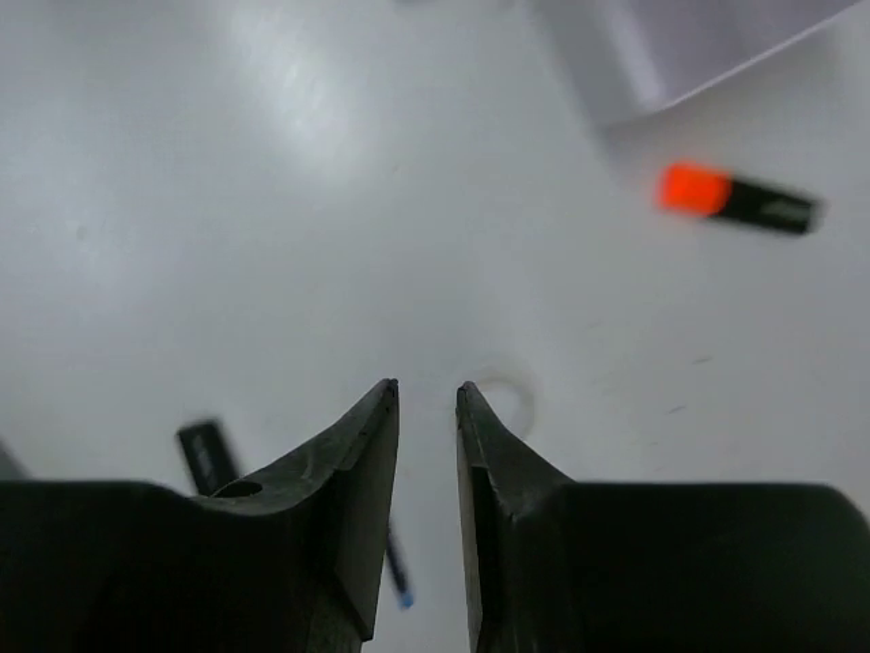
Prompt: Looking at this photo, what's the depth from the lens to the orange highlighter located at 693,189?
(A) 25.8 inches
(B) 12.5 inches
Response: B

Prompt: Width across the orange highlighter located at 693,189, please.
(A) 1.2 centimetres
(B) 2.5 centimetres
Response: B

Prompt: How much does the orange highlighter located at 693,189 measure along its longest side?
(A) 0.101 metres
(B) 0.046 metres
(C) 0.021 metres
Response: A

